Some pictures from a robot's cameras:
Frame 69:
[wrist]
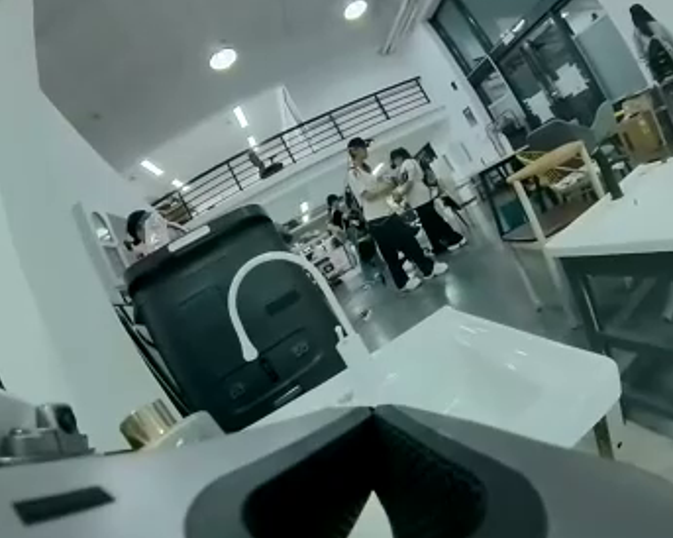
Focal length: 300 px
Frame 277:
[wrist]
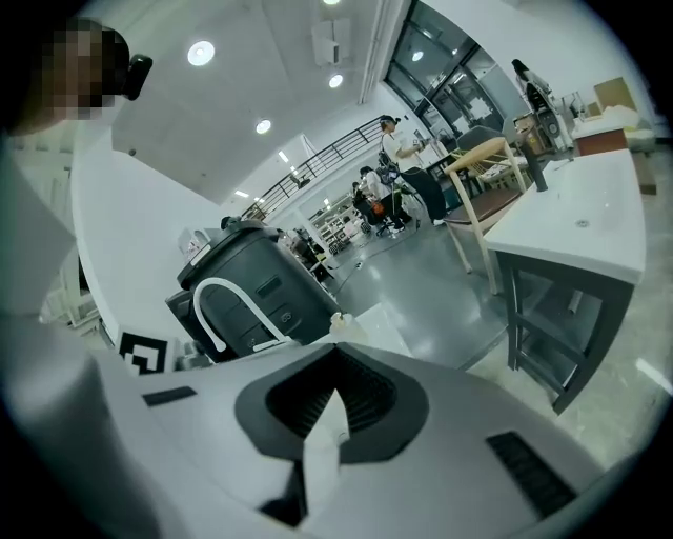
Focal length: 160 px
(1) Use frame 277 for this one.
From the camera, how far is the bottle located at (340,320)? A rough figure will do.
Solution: About 1 ft from the camera.
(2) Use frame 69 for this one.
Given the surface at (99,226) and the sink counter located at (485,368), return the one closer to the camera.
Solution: It looks like the sink counter located at (485,368) is nearer.
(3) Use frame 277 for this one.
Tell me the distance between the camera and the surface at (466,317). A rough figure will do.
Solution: Roughly 2 ft from the viewpoint.
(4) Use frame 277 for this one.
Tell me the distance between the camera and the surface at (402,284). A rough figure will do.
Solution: Approximately 5 ft.
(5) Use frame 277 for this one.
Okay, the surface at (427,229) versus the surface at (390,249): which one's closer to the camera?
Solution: Looks like the surface at (427,229).
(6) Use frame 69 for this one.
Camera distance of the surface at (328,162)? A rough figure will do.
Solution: Estimated at 20 ft.
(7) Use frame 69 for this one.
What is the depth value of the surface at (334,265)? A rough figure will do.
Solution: It's roughly 18 ft from the lens.
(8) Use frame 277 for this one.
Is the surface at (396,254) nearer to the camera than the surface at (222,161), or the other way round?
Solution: I'd say the surface at (396,254).
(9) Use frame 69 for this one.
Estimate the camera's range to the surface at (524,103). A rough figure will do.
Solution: It's about 14 ft away.
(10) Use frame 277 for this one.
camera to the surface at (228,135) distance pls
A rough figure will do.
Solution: It's about 12 ft away.
